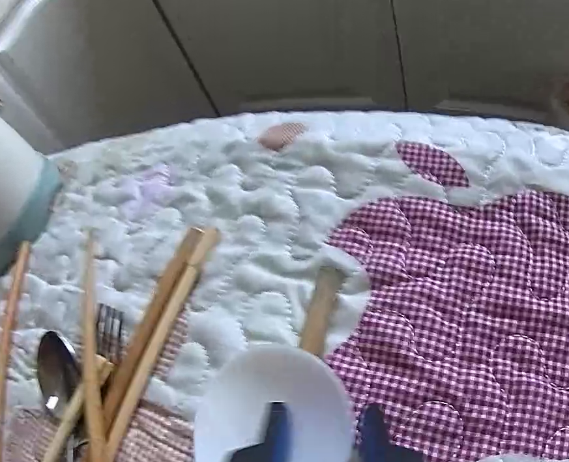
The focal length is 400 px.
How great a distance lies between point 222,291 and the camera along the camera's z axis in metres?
0.170

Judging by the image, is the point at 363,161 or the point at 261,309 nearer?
the point at 261,309

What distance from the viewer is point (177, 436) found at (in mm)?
137

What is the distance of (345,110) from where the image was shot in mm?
866

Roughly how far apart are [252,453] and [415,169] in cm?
13.2

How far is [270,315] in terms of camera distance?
6.12 inches

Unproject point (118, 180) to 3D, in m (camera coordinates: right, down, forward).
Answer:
(-0.105, -0.036, 0.242)

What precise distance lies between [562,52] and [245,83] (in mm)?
659

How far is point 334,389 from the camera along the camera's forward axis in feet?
0.374

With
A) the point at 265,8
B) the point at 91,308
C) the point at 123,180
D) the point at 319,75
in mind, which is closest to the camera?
the point at 91,308

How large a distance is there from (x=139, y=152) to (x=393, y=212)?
0.171 meters

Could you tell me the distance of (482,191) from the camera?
0.153 meters

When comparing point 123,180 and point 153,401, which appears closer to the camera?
point 153,401

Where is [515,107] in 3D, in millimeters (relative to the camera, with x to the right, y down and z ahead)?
(447, -272, 688)

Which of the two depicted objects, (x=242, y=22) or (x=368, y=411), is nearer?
(x=368, y=411)

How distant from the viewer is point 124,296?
184mm

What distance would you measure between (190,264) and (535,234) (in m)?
0.147

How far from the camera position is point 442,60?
0.676 metres

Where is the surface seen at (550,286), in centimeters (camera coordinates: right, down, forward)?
(9.7, 1.6, 12.4)

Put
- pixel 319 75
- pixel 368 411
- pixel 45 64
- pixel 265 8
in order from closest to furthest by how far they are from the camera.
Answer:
pixel 368 411 → pixel 45 64 → pixel 265 8 → pixel 319 75

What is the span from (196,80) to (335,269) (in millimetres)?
859

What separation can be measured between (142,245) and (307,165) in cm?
9.2

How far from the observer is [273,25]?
72.7cm
